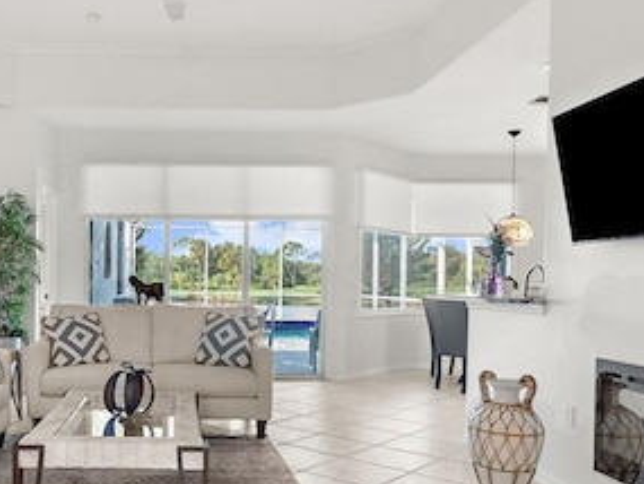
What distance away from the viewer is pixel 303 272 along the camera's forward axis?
778 centimetres

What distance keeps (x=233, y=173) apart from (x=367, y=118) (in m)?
1.53

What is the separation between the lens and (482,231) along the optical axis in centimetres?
904

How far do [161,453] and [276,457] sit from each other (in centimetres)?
167

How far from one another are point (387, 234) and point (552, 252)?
455cm

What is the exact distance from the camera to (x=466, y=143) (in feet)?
27.5

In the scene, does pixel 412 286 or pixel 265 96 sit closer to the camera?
pixel 265 96

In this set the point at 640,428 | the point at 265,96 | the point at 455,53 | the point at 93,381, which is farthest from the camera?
the point at 265,96

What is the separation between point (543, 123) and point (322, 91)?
239 cm

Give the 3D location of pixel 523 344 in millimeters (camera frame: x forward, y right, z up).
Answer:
(4237, 1108, -603)

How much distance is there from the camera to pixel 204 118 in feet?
22.2

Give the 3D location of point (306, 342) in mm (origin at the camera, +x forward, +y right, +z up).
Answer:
(7741, -211, -1133)

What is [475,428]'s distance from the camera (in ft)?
12.1

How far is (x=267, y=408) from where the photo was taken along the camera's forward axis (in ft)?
15.0

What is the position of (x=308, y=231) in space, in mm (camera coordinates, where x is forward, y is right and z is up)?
(7804, -195, 105)

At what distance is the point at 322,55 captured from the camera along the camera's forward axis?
256 inches

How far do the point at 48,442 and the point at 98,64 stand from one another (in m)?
4.49

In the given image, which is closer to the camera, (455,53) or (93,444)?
(93,444)

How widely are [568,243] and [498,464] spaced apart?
1.18 m

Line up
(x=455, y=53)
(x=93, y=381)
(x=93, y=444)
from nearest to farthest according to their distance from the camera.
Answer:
(x=93, y=444)
(x=93, y=381)
(x=455, y=53)

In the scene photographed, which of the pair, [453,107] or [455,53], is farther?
[453,107]

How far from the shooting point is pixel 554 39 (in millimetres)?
4057

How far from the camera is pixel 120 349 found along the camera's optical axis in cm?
476
